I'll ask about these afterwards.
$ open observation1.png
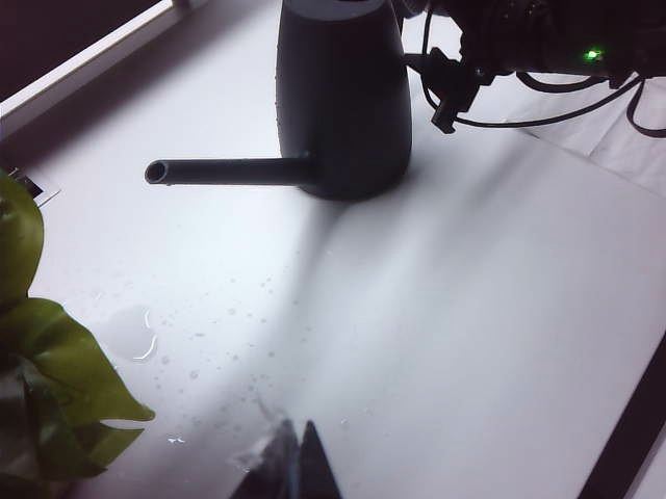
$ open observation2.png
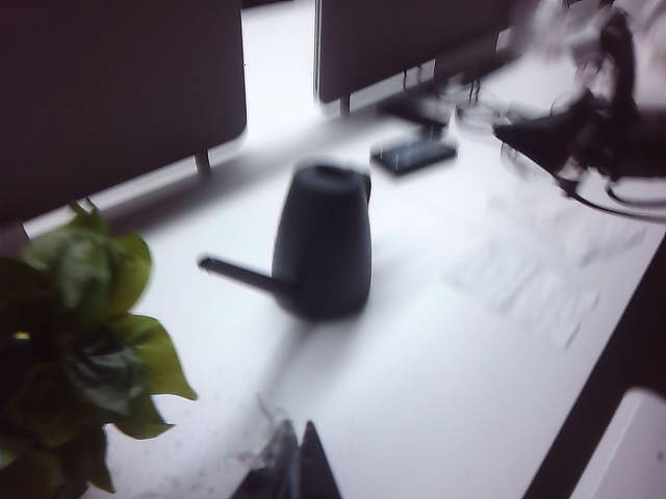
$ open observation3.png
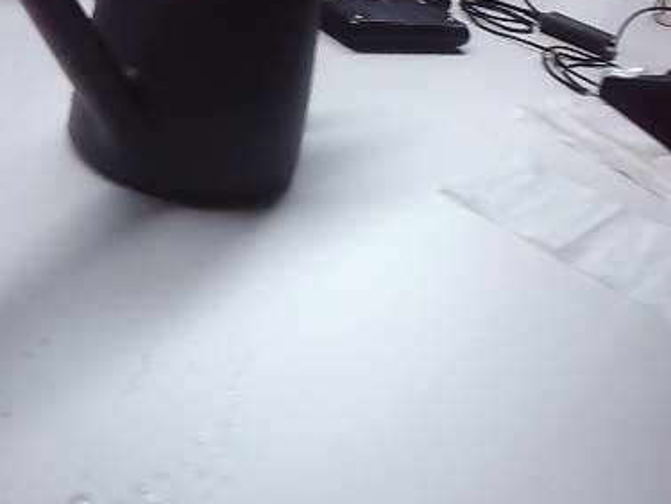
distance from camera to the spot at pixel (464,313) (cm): 43.5
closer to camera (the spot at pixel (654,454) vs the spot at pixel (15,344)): spot at pixel (15,344)
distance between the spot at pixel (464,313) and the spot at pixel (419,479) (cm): 13.5
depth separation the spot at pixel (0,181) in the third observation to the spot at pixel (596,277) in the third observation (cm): 9.8
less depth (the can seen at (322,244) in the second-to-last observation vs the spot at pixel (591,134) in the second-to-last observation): spot at pixel (591,134) in the second-to-last observation
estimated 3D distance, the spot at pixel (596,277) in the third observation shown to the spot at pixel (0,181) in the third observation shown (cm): 35.4
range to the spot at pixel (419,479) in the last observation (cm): 31.9
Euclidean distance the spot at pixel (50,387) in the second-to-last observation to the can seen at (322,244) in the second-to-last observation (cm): 32.9
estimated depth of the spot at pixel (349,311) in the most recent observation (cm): 40.6
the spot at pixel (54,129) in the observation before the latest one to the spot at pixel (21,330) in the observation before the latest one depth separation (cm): 35.3
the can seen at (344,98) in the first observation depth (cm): 38.2
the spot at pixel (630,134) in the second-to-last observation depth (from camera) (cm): 40.5
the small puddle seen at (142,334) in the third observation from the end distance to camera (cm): 41.6
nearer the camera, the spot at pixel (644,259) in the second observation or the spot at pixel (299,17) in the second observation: spot at pixel (644,259) in the second observation
